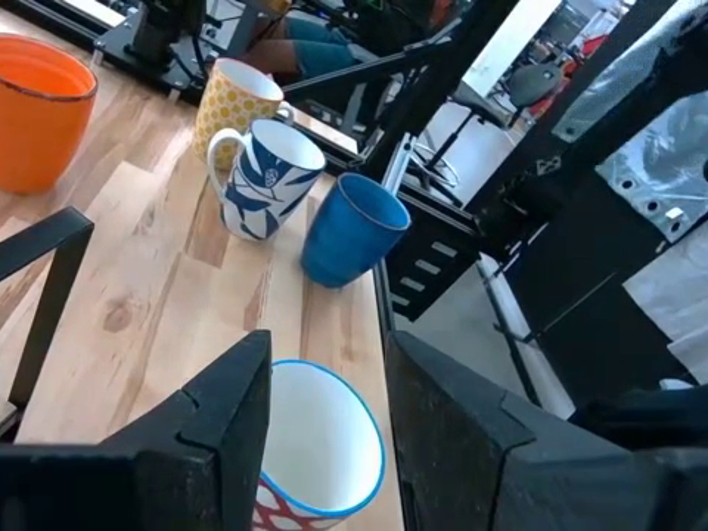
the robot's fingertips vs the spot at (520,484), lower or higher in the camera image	higher
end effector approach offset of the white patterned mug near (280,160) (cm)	36
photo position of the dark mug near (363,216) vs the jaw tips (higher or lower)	higher
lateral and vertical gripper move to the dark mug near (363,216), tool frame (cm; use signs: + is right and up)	(6, -5)
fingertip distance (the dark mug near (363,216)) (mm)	353
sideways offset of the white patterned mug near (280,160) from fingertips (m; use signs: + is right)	-0.02
